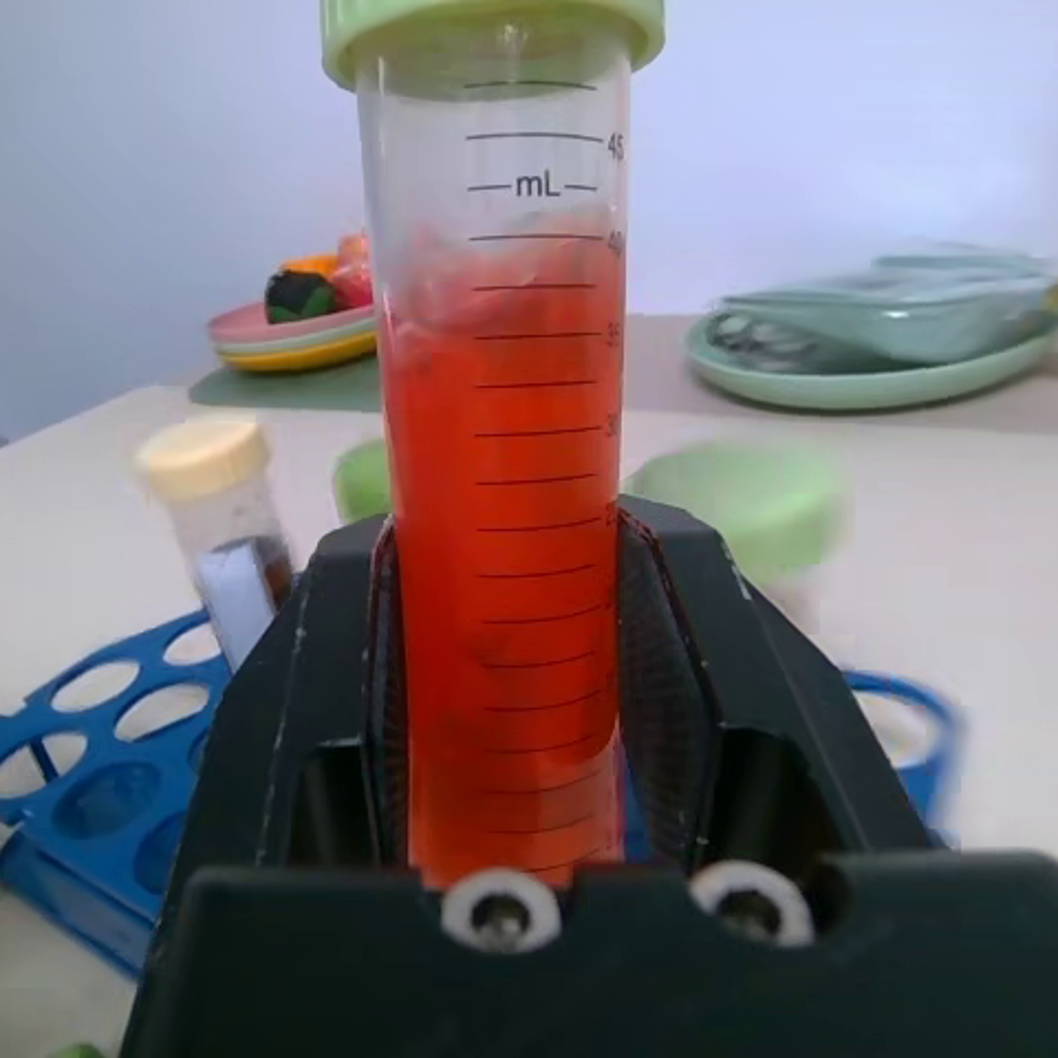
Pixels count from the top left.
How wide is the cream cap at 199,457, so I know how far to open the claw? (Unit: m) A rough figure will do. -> about 0.03 m
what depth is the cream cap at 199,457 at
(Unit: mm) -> about 219 mm
